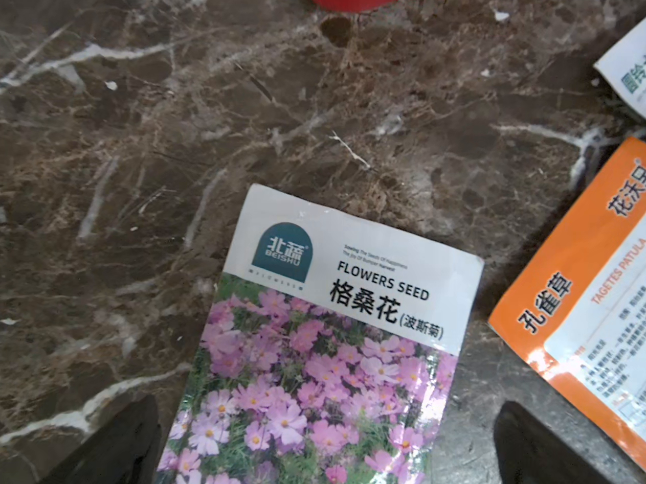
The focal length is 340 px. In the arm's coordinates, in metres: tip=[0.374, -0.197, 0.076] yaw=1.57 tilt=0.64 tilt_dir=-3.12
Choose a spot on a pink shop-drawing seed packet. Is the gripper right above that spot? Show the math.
Pink shop-drawing seed packet: at (304, 430)
Going straight down, the gripper lands at: (324, 370)
Error right in the image ≈ -0.009 m
Error up in the image ≈ -0.024 m
Image right, in the arm's axes = (cos(yaw), sin(yaw)) = (cos(1.57), sin(1.57)) = (0.001, 1.000)
Image up, in the arm's axes = (-sin(yaw), cos(yaw)) = (-1.000, 0.001)
Move = error right × image right + error up × image up = -0.009 × (0.001, 1.000) + (-0.024) × (-1.000, 0.001) = (0.024, -0.009) m
Goal = tip + move = (0.374, -0.197) + (0.024, -0.009) = (0.398, -0.206) m
Length of the move = √(0.024² + (-0.009)²) = 0.026 m
Lined up (within 0.02 m)? 0.026 ≥ 0.02, so no
